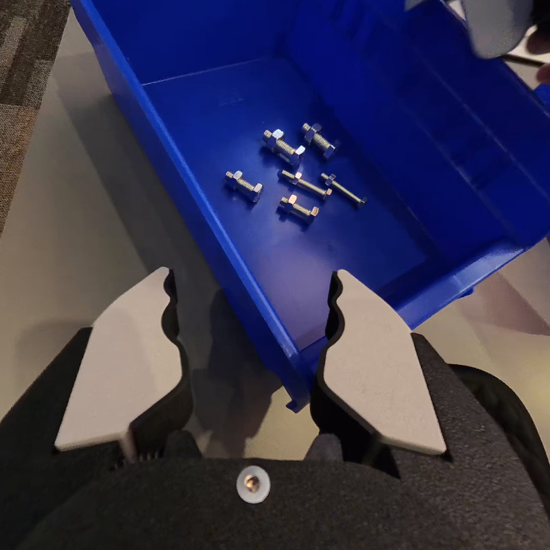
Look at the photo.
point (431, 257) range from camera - 24.9 cm
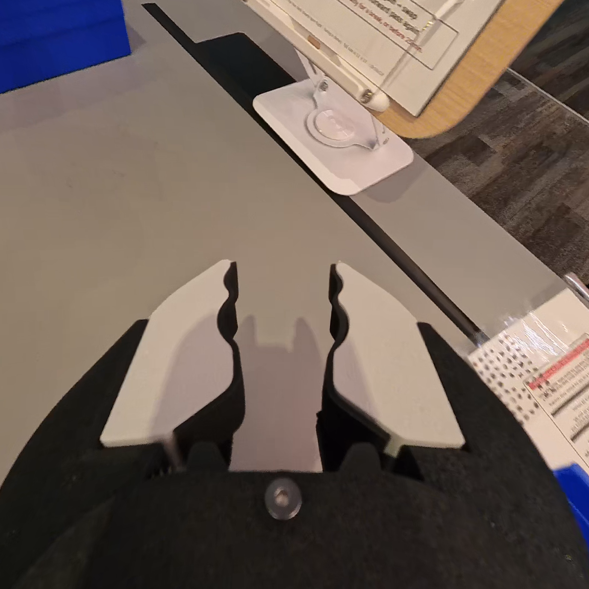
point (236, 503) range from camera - 4.9 cm
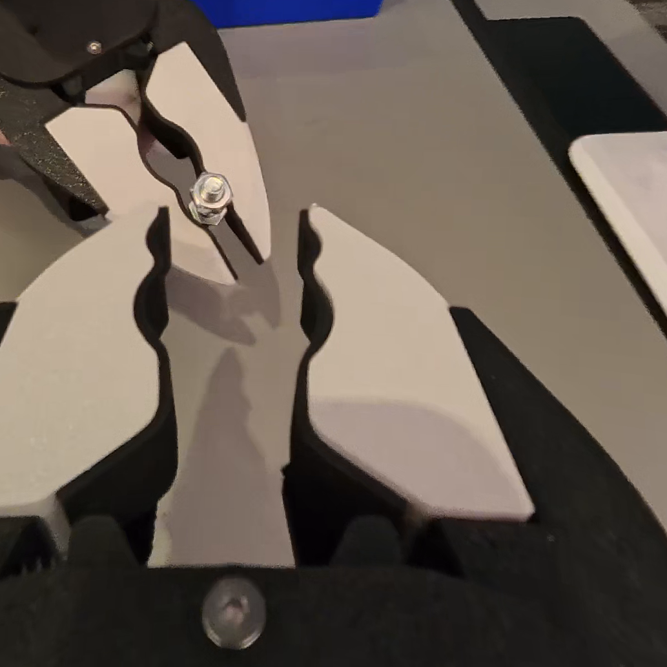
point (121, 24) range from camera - 17.3 cm
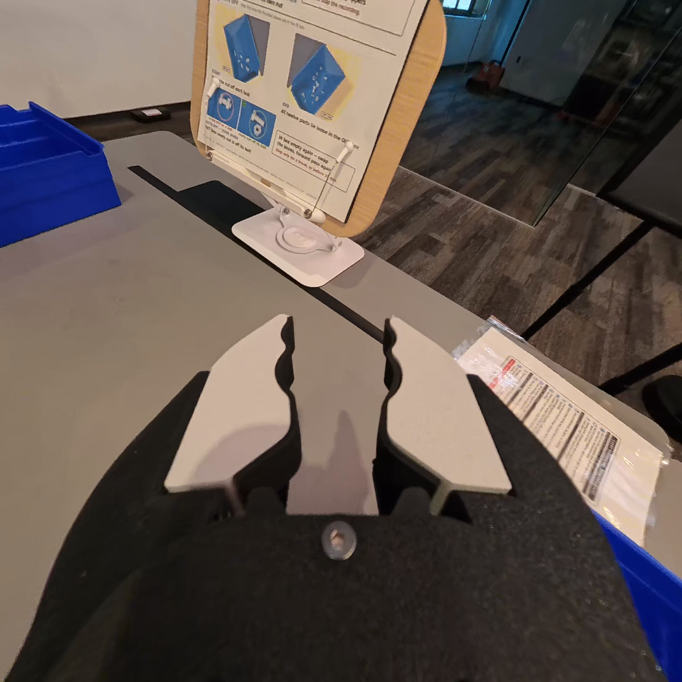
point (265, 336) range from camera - 10.8 cm
